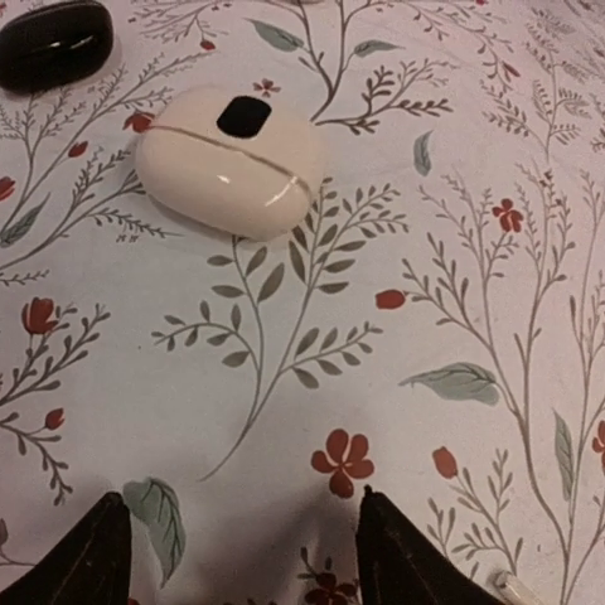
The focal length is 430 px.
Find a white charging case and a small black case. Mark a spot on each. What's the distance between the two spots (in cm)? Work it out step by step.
White charging case: pixel (231, 160), depth ≈ 11.0 cm
Small black case: pixel (54, 44), depth ≈ 13.6 cm
Offset in the image plane ≈ 9.3 cm
Depth offset = 13.6 − 11.0 = 2.6 cm
Total distance = √(offset in the image plane² + depth offset²) = √(9.3² + 2.6²) = 9.7 cm
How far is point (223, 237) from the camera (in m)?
0.126
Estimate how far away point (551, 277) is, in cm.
12.5
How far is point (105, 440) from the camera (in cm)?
10.3
